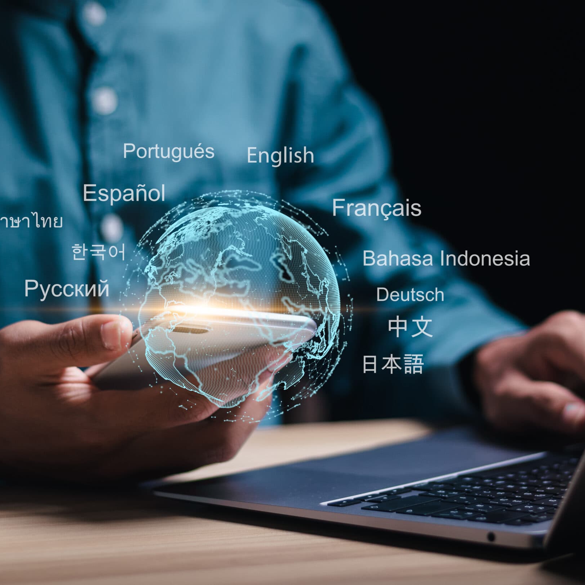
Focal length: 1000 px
Along the camera's viewing axis, the white smartphone @ column 204, row 344 is 21.4 inches out.
The straight-line distance between the white smartphone @ column 204, row 344 and the laptop keyboard @ column 482, row 494 is 6.6 inches.
The laptop keyboard @ column 482, row 494 appears at a camera distance of 20.1 inches.
